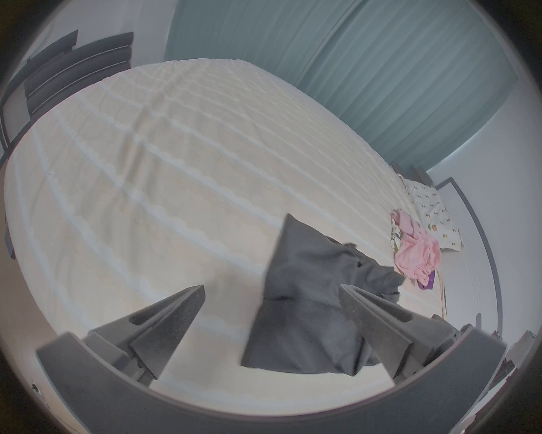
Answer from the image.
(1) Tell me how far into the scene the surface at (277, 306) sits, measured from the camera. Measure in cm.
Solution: about 14 cm
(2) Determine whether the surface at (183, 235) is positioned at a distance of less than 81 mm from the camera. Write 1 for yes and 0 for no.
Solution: 0
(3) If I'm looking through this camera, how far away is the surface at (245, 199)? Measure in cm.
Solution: about 21 cm
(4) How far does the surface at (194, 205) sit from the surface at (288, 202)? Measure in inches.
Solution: about 6 in
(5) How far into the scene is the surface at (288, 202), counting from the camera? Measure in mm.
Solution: about 251 mm
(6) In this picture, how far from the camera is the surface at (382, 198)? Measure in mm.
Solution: about 503 mm
